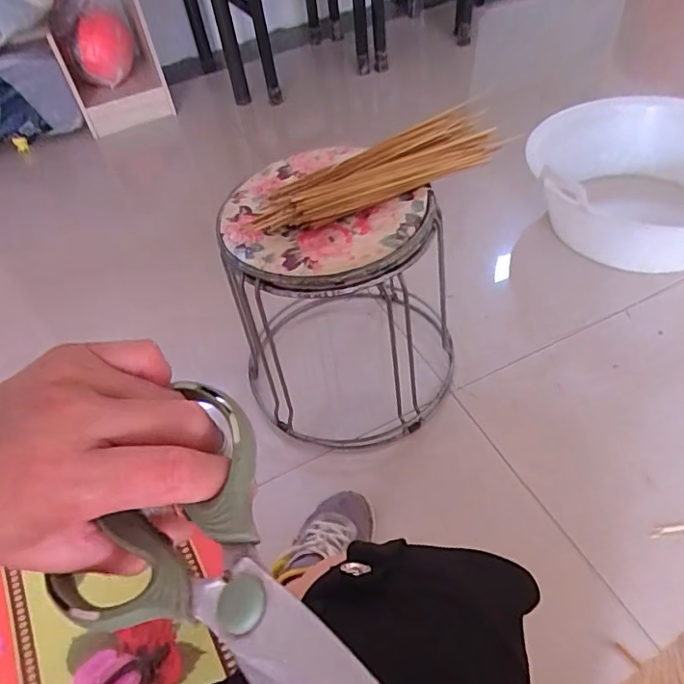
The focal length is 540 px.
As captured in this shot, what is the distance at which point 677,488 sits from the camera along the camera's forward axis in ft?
2.447

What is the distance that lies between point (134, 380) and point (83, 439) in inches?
1.58

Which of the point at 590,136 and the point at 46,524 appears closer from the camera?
the point at 46,524

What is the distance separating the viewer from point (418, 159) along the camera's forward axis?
740 millimetres

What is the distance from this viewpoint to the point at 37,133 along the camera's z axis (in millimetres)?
1627

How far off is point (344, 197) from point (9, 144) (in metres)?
1.480

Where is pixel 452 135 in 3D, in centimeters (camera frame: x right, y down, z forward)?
(16.4, -30.8, 80.5)

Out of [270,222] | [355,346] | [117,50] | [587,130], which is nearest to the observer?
[270,222]

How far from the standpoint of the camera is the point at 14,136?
1.641 metres

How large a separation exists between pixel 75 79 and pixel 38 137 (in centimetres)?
22.6

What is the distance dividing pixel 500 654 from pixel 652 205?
126.9cm

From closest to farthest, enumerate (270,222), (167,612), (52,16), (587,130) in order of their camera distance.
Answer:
(167,612) < (270,222) < (587,130) < (52,16)

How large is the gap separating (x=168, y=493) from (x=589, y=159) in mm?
1324

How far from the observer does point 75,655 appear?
2.235 feet

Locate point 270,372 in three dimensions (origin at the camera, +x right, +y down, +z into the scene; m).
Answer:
(-0.113, 0.048, 0.847)

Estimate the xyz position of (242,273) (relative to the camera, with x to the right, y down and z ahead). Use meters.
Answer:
(-0.124, -0.086, 0.672)

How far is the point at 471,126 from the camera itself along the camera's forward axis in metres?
0.825

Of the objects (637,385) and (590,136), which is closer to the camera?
(637,385)

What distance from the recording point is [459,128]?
0.819 meters

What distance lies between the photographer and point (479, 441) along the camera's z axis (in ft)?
2.748

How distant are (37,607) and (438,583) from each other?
65.5 centimetres

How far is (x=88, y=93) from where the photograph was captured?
1.759m

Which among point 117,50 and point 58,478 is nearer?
point 58,478
